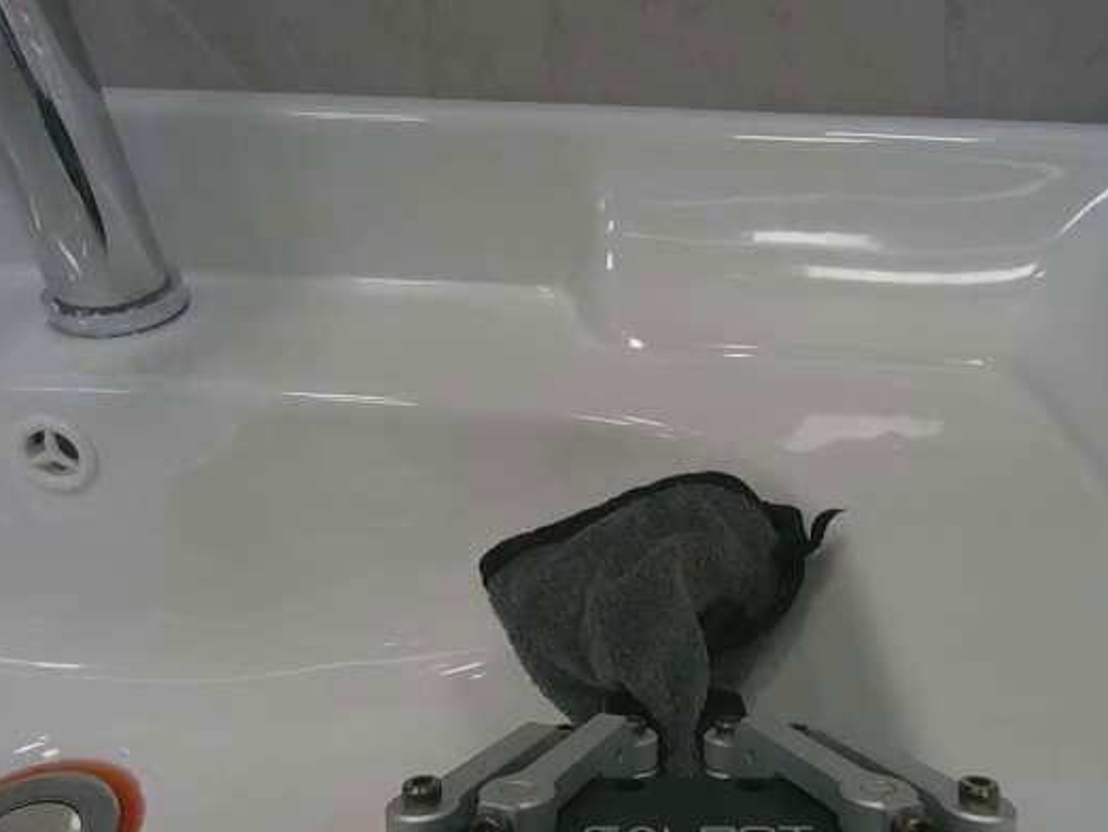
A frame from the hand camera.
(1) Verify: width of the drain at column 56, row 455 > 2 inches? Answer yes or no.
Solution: no
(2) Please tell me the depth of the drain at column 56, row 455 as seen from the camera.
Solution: about 0.290 metres
